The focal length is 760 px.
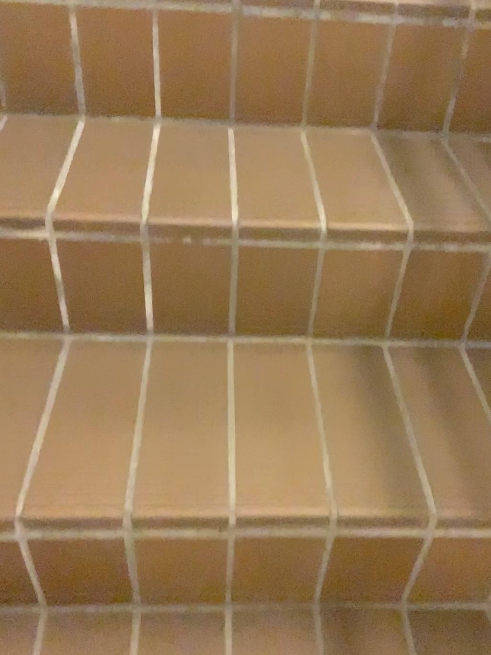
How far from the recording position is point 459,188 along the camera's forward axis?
101 cm

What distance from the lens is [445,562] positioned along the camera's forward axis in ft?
2.73

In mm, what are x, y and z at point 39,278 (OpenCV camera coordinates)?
(-247, -58, 929)

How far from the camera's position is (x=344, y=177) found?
3.30 ft

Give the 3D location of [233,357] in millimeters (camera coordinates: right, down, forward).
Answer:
(-16, 38, 977)

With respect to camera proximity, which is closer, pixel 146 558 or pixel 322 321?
pixel 146 558

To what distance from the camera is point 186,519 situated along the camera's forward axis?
2.51 feet

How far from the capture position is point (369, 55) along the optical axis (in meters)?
1.05

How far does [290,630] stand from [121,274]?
1.52ft

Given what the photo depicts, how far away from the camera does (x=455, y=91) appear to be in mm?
1087

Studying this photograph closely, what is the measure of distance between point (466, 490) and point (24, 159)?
26.7 inches

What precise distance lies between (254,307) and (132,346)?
16cm

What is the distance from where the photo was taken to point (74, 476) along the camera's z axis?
803 mm

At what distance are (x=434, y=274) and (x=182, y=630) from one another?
0.52m

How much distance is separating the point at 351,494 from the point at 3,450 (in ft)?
1.23

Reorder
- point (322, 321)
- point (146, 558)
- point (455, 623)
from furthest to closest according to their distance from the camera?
1. point (322, 321)
2. point (455, 623)
3. point (146, 558)

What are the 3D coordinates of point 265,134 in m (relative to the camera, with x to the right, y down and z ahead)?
(0.03, -0.28, 1.10)

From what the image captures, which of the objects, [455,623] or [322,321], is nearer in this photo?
[455,623]

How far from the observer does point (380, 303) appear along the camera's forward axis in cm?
97

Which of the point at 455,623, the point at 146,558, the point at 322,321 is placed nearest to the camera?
the point at 146,558

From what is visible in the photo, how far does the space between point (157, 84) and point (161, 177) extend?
0.17m

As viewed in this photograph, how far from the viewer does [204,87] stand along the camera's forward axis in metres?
1.08
